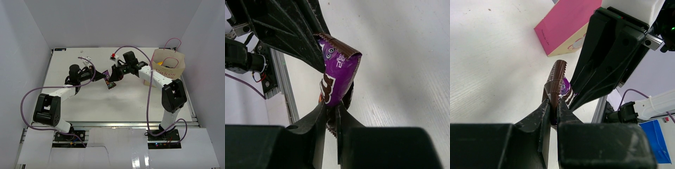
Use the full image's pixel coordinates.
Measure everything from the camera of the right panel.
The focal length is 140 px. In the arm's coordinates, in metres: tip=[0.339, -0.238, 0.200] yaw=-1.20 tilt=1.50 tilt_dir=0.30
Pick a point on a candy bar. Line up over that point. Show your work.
Candy bar: pixel (559, 83)
Where the gripper would land: (489, 133)
Offset right in the image ≈ -0.012 m (measured parallel to the ground, though from here the point appears right of the landing spot)
Offset up in the image ≈ 0.009 m
Image right, in the arm's axes = (cos(yaw), sin(yaw)) = (cos(-1.20), sin(-1.20)) = (0.362, -0.932)
Image up, in the arm's axes = (-sin(yaw), cos(yaw)) = (0.932, 0.362)
Move = offset right × image right + offset up × image up = -0.012 × (0.362, -0.932) + 0.009 × (0.932, 0.362) = (0.004, 0.014) m
New position = tip + move = (0.339, -0.238) + (0.004, 0.014) = (0.343, -0.224) m
Length of the move = √(0.004² + 0.014²) = 0.015 m
Lined up to begin with (within 0.02 m)? 0.015 < 0.02, so yes
